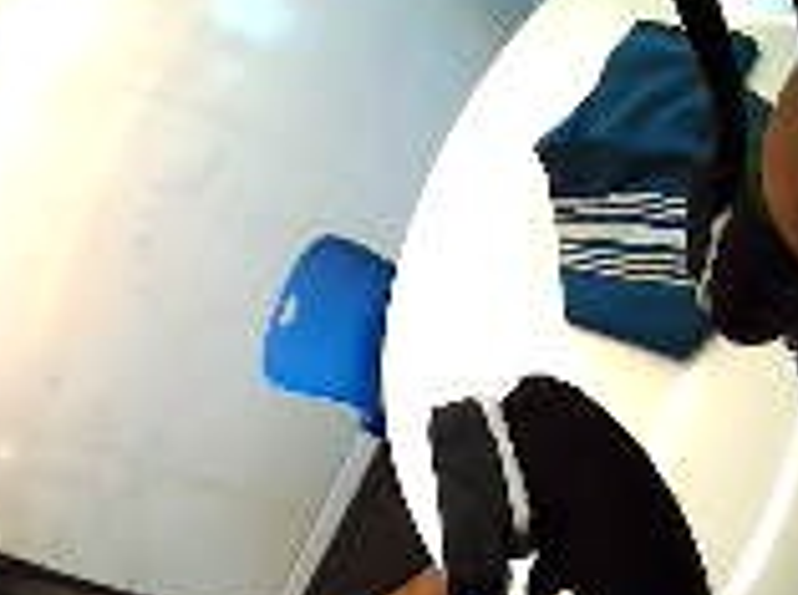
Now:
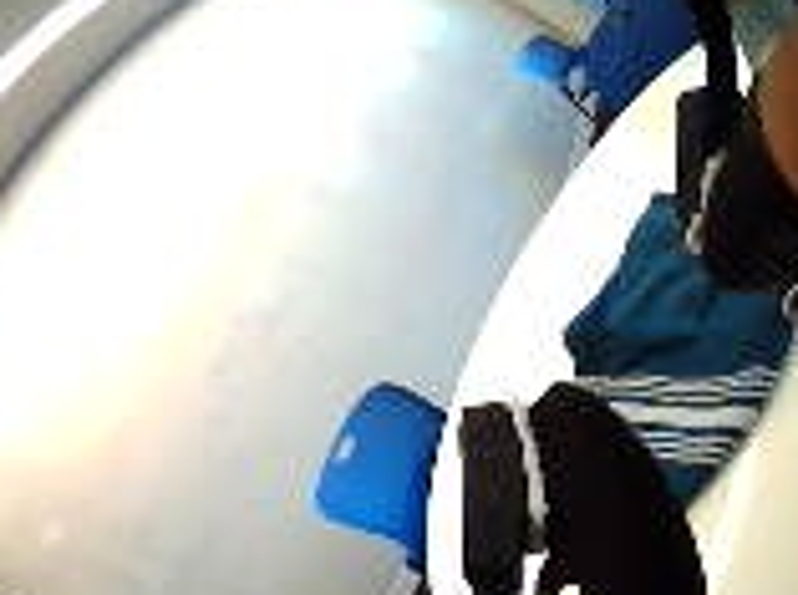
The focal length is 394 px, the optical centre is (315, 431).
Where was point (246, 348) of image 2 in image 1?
[173, 215]
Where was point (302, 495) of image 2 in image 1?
[249, 366]
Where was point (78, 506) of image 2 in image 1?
[19, 416]
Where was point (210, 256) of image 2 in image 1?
[124, 120]
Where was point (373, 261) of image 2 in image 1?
[310, 110]
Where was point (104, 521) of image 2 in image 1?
[48, 427]
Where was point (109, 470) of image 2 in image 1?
[43, 372]
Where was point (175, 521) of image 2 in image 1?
[121, 413]
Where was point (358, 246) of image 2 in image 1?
[292, 94]
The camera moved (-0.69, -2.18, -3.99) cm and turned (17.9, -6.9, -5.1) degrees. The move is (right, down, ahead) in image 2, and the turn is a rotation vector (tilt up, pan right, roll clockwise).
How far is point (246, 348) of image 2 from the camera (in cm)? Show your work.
Same point in image 1: (173, 215)
Lens distortion: too large to triangulate
Depth ≈ 82.9 cm
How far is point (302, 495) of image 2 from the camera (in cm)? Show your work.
Same point in image 1: (249, 366)
Lens distortion: small
With the camera's turn undone = (249, 366) rotated by (-17.9, 6.9, 5.1) degrees = (298, 487)
Parallax in y = 487 - 495 = -8 px, too small to triangulate
Depth ≈ 88.4 cm
